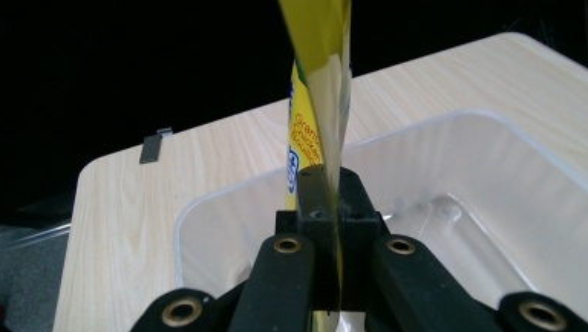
In terms of distance from the camera, by what margin does pixel <153, 193> exceed pixel <455, 141>? Around 9.2 cm.
Which one's further back, pixel <559, 214> or pixel <302, 245>? Pixel <559, 214>.
Can you tell me whether pixel <166, 201> or pixel <51, 262> is closer to the camera? Pixel <166, 201>.
So how far away from us is pixel <34, 286> in this picture? Around 102.7 cm.
